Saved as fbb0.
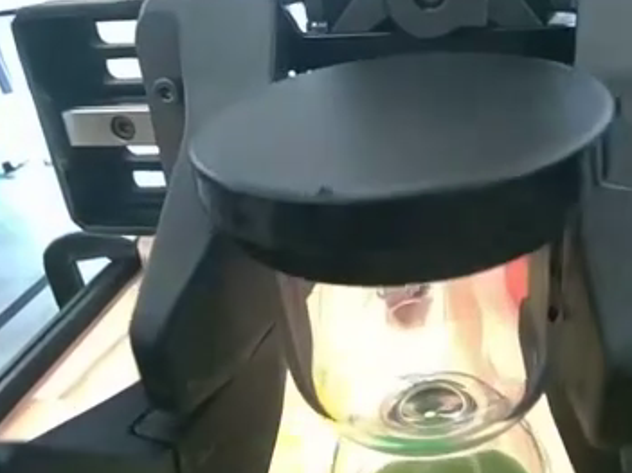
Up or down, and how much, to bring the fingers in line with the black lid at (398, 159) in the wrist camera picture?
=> Up by 3.9 centimetres.
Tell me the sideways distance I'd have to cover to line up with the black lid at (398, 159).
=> Left by 0.6 centimetres.
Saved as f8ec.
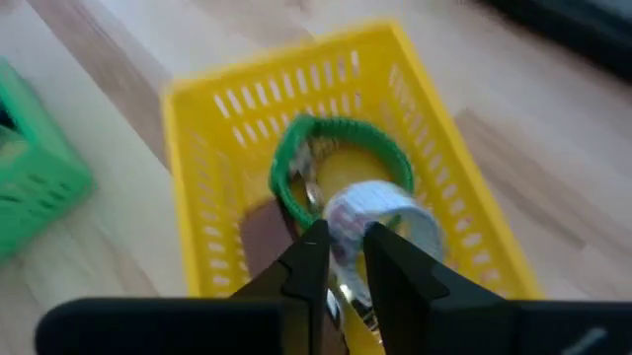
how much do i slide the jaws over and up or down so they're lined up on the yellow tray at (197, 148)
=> Left by 6.6 centimetres, up by 1.6 centimetres.
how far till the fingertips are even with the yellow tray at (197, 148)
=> Approx. 5.1 centimetres.
